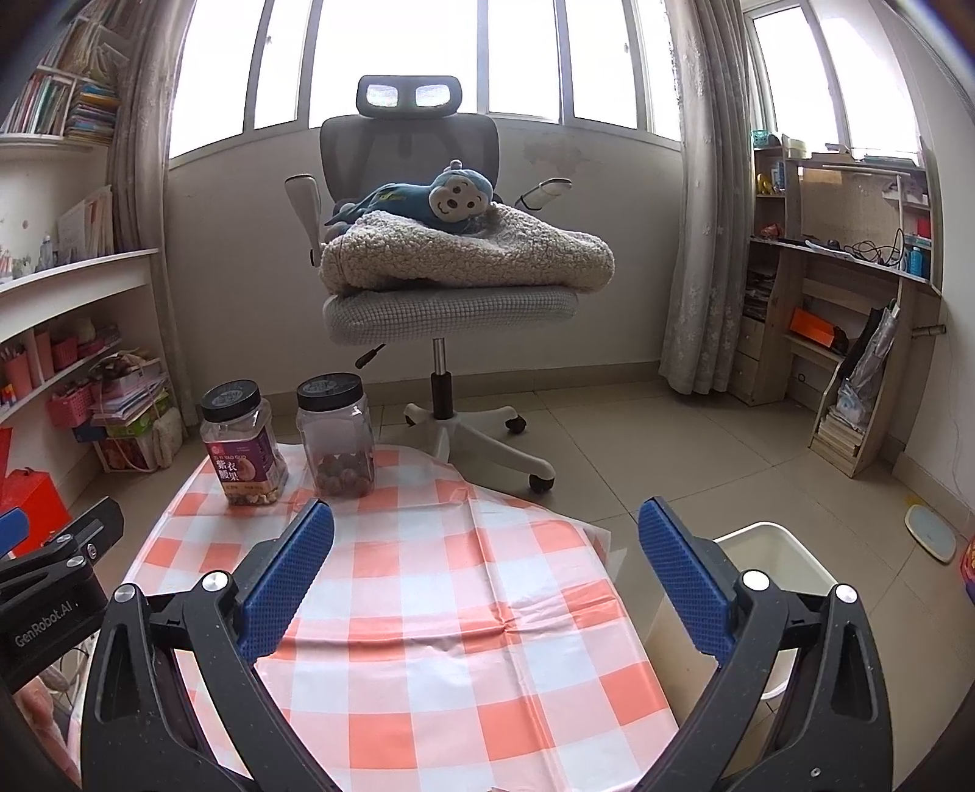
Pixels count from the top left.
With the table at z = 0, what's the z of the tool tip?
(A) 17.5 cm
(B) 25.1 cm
(B) 25.1 cm
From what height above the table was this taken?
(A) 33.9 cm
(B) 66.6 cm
(A) 33.9 cm
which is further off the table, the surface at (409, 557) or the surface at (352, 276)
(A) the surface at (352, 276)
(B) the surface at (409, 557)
(A) the surface at (352, 276)
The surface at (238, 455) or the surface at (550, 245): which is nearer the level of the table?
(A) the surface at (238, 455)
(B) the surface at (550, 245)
(A) the surface at (238, 455)
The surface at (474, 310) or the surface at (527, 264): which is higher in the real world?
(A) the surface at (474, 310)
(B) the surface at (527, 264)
(B) the surface at (527, 264)
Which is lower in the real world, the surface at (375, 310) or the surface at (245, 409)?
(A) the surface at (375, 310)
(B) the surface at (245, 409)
(B) the surface at (245, 409)
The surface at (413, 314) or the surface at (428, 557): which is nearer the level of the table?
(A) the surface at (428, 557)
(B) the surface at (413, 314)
(A) the surface at (428, 557)
